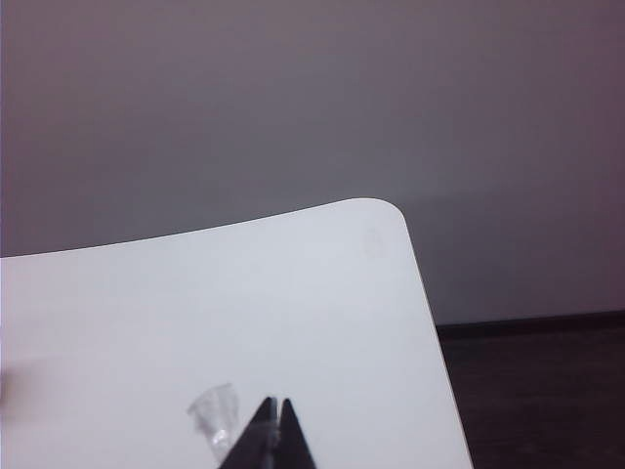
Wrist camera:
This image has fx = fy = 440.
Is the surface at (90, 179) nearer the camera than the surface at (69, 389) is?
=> no
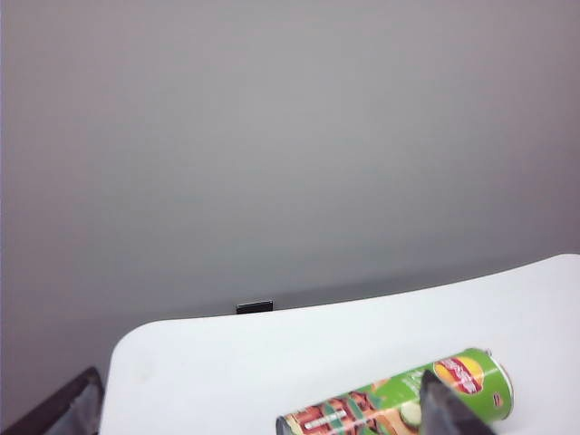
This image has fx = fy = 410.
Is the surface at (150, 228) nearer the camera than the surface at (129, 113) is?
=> no
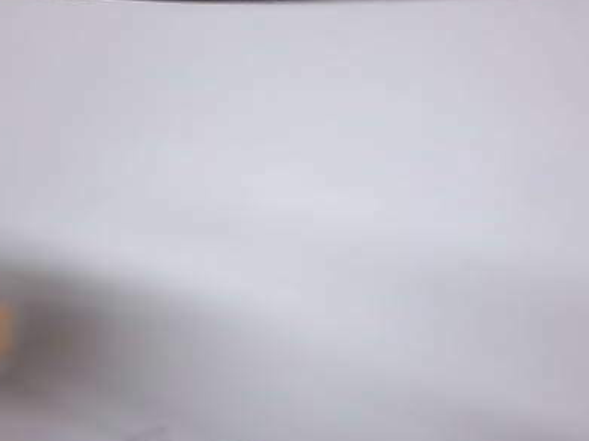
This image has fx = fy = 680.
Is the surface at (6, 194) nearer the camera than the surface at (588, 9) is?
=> no
